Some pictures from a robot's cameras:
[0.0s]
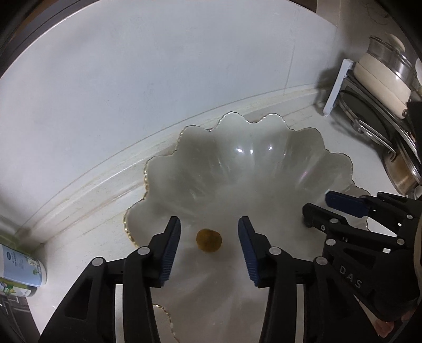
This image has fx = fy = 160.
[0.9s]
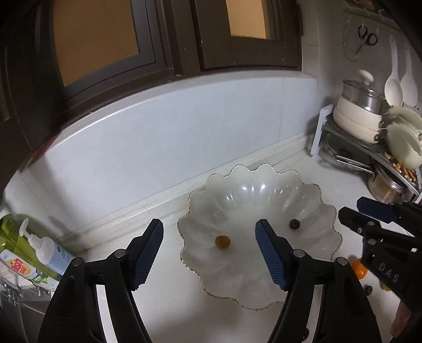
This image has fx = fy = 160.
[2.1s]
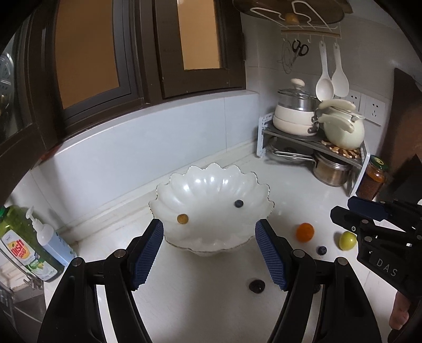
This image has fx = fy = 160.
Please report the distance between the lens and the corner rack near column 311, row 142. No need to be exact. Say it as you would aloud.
Four hundred twenty-nine millimetres.
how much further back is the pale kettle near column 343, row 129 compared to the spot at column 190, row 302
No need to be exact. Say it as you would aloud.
Eighty-two millimetres.
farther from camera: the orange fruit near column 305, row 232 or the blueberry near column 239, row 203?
The blueberry.
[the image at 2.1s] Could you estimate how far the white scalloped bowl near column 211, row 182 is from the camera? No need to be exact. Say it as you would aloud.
Four hundred sixty-five millimetres.
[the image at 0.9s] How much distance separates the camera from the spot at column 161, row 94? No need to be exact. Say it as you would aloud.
Two hundred nineteen millimetres.
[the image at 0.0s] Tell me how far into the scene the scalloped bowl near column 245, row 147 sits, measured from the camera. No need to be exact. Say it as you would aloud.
Two hundred thirteen millimetres.
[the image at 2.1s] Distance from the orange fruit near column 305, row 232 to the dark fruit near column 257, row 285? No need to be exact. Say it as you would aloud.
One hundred fifty-seven millimetres.
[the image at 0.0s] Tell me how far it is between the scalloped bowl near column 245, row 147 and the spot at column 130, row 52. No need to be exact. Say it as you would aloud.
One hundred eighty-one millimetres.
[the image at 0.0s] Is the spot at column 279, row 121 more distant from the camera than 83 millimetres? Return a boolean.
True
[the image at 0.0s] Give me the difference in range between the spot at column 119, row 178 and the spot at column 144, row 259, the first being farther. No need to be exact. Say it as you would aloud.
One hundred thirty-seven millimetres.
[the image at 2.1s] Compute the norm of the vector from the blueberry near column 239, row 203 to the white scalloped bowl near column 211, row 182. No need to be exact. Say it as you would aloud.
One hundred seven millimetres.
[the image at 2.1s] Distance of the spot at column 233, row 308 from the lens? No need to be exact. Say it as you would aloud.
Two hundred sixteen millimetres.
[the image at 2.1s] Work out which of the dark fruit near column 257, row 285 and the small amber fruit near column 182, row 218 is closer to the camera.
The dark fruit.
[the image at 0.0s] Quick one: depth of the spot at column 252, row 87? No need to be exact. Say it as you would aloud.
Two hundred twenty-two millimetres.
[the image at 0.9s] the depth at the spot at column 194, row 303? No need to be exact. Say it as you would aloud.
Two hundred twelve millimetres.
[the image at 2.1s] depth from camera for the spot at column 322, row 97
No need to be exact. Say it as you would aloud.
Three hundred eighty-two millimetres.
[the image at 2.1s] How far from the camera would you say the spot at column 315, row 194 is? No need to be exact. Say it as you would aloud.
Four hundred twenty-four millimetres.
